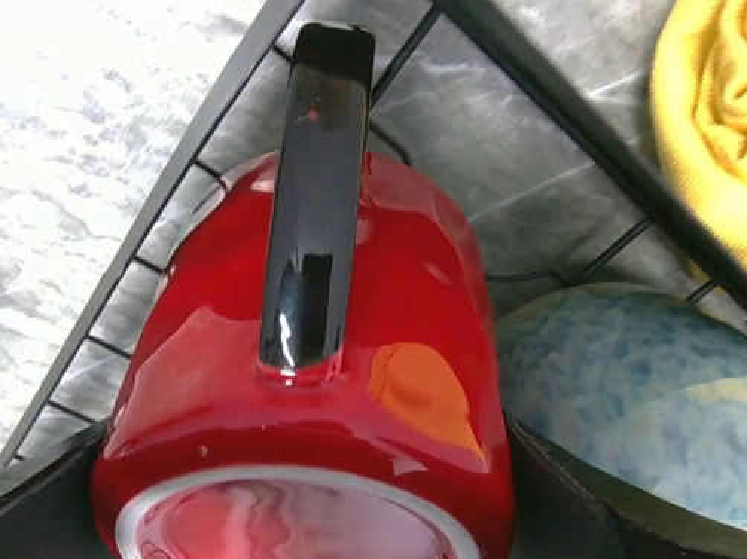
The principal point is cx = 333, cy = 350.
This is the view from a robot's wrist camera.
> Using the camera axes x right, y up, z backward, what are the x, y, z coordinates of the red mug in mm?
(-4, -18, -88)
